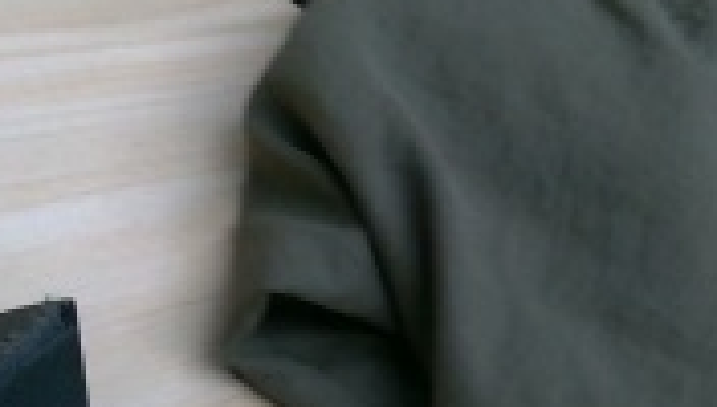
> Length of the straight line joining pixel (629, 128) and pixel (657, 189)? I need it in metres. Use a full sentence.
The vector from pixel (629, 128) to pixel (657, 189) has a length of 0.015m.
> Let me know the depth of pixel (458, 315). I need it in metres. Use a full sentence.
In camera coordinates, pixel (458, 315) has a depth of 0.146m.
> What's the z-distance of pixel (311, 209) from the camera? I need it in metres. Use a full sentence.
Pixel (311, 209) lies at roughly 0.160m from the camera.
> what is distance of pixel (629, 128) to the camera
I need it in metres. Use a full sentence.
From the viewpoint of this photo, pixel (629, 128) is 0.180m away.
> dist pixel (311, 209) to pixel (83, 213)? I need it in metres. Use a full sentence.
The 3D distance between pixel (311, 209) and pixel (83, 213) comes to 0.039m.
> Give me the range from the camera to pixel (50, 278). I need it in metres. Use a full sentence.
In this image, the depth of pixel (50, 278) is roughly 0.146m.
